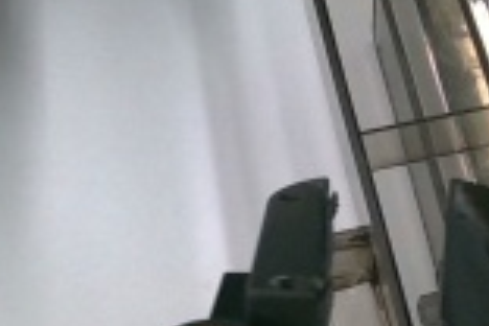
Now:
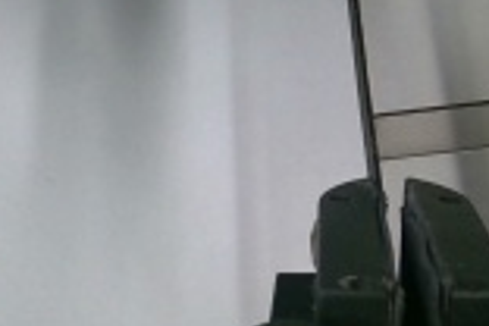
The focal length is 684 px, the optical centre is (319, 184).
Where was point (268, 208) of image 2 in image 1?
[127, 246]
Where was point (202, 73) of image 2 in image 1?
[62, 119]
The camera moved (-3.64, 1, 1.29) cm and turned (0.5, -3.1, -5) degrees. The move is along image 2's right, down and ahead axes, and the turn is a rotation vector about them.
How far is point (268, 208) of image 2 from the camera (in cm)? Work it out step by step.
Same point in image 1: (127, 246)
Lens distortion: small
Without the rotation = (127, 246) rotated by (-0.5, 3.1, 5) degrees = (161, 236)
Disparity in x = 161 - 268 = -107 px
Pixels from centre = 161 - 319 = -158 px
Depth = (focal length · move right - pixels from centre · move ahead) / disparity = (684 · (-3.64) - (-158) · 1.29) / (-107) = (-2489.76 - (-203.82)) / (-107) = -2285.94 / (-107) = 21.4 cm
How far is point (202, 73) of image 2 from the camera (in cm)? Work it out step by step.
Same point in image 1: (62, 119)
Lens distortion: small
Without the rotation = (62, 119) rotated by (-0.5, 3.1, 5) degrees = (110, 106)
Disparity in x = 110 - 202 = -92 px
Pixels from centre = 110 - 319 = -209 px
Depth = (focal length · move right - pixels from centre · move ahead) / disparity = (684 · (-3.64) - (-209) · 1.29) / (-92) = (-2489.76 - (-269.61)) / (-92) = -2220.15 / (-92) = 24.1 cm
